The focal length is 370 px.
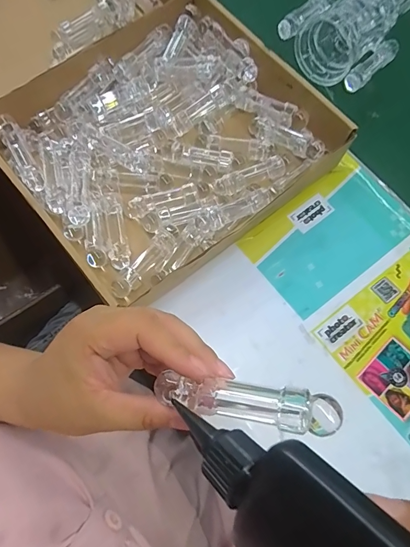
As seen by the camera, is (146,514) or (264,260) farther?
(264,260)

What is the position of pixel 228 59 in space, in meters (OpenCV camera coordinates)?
(0.026, -0.241, 0.450)

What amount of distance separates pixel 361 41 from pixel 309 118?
14.0 centimetres

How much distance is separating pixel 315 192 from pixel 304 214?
3.0 centimetres

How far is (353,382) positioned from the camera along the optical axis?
37.2 centimetres

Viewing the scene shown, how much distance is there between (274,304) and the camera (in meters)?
0.398

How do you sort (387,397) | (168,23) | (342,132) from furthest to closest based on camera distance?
(168,23), (342,132), (387,397)

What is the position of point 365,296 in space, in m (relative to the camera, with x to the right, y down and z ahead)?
(0.171, 0.026, 0.404)

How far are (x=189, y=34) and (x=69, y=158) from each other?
0.697ft

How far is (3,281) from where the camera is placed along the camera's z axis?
1.049 m

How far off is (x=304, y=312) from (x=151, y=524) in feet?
0.828

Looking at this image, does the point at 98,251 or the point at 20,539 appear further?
the point at 98,251

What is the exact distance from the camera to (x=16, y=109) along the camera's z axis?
0.425m

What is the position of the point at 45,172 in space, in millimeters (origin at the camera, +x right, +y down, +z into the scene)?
(-175, -109, 415)

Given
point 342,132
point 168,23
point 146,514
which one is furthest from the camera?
point 168,23

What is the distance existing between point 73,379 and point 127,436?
0.633 feet

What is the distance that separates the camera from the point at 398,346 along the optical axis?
38.7 cm

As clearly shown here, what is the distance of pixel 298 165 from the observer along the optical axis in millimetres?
438

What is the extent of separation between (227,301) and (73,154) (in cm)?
23.4

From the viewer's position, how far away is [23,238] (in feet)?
3.226

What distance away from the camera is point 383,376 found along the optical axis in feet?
1.231

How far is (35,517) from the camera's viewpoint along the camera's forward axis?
0.206m

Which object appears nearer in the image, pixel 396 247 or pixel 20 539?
pixel 20 539
